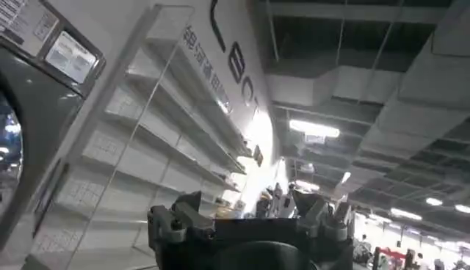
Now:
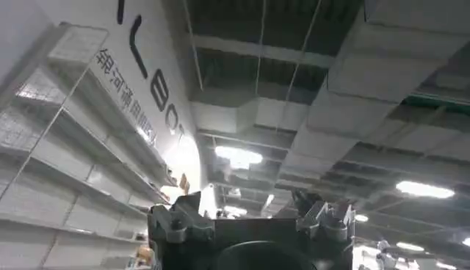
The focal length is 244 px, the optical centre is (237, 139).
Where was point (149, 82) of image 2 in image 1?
[227, 55]
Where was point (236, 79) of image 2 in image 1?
[314, 47]
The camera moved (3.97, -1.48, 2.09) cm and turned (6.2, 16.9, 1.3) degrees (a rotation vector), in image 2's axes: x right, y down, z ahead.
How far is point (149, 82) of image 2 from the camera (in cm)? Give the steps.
In image 1: (227, 55)
Lens distortion: small
Without the rotation = (227, 55) rotated by (-6.2, -16.9, -1.3) degrees = (152, 81)
Disparity in x = 152 - 149 = 3 px, too small to triangulate
Estimated depth: about 320.6 cm
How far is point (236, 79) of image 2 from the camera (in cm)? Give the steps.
In image 1: (314, 47)
Lens distortion: small
Without the rotation = (314, 47) rotated by (-6.2, -16.9, -1.3) degrees = (237, 79)
Disparity in x = 237 - 236 = 1 px, too small to triangulate
Estimated depth: about 516.2 cm
